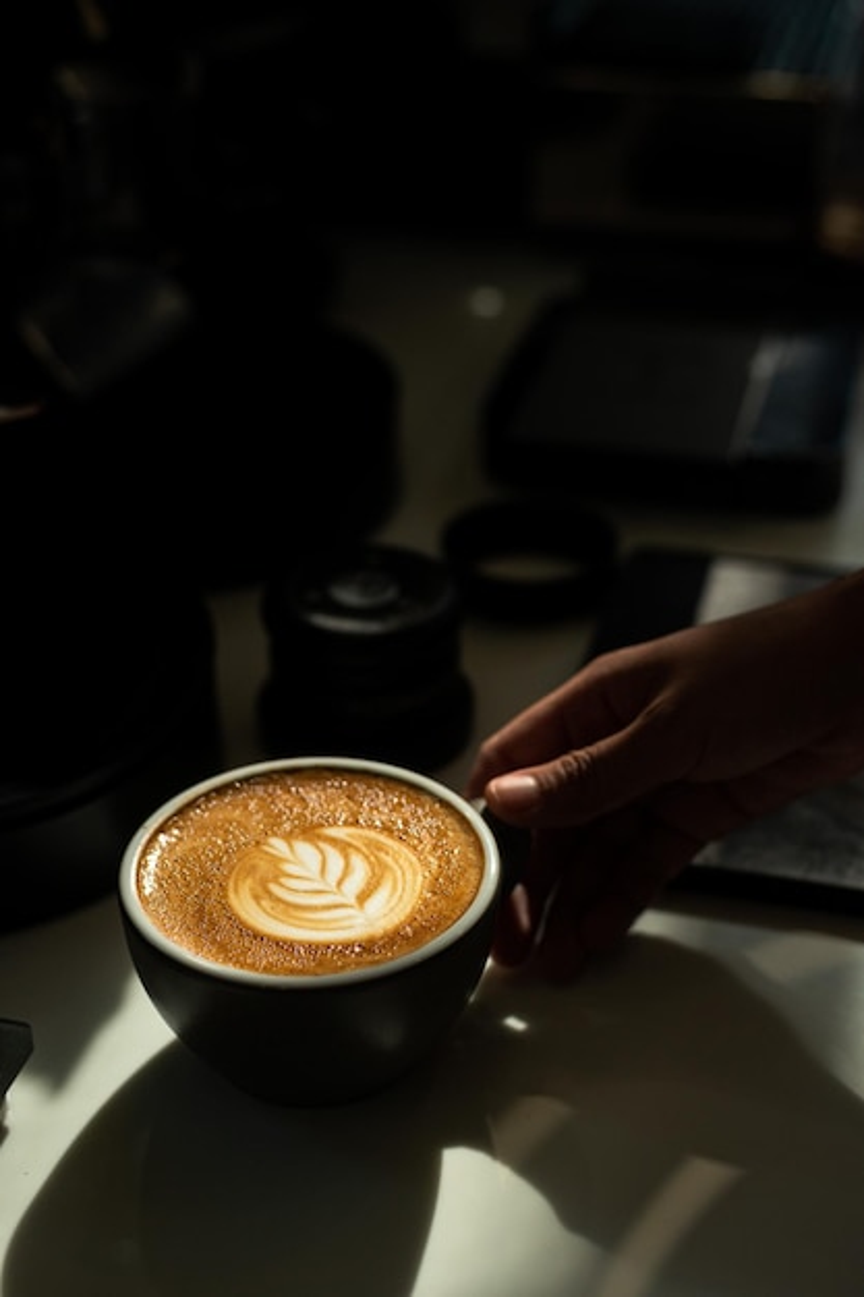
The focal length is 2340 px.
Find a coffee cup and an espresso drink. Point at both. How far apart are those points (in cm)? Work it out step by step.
Coffee cup: at (309, 923), depth ≈ 64.9 cm
Espresso drink: at (311, 871), depth ≈ 66.9 cm
Offset across the image ≈ 1.2 cm
Depth offset = 66.9 - 64.9 = 2.0 cm
Total distance = sqrt(offset across the image^2 + depth offset^2) = sqrt(1.2^2 + 2.0^2) = 2.3 cm
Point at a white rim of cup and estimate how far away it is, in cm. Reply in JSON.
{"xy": [334, 976], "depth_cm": 61.6}
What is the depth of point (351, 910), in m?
0.653
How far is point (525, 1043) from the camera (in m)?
0.699
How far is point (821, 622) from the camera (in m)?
0.714
